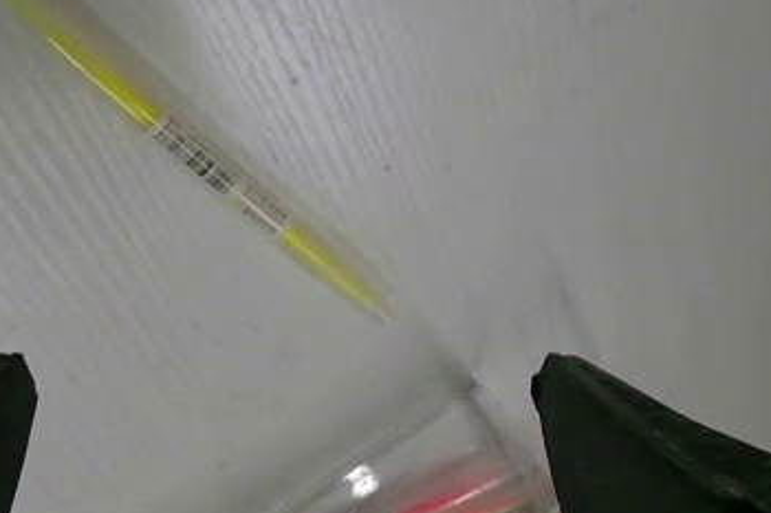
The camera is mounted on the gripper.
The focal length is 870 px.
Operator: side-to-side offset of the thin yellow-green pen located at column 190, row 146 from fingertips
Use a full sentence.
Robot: The off-center distance of the thin yellow-green pen located at column 190, row 146 from the gripper centerline is 0.025 metres to the left.
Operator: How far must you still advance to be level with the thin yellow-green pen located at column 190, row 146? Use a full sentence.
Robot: The axial distance from the jaws to the thin yellow-green pen located at column 190, row 146 is 0.079 metres.
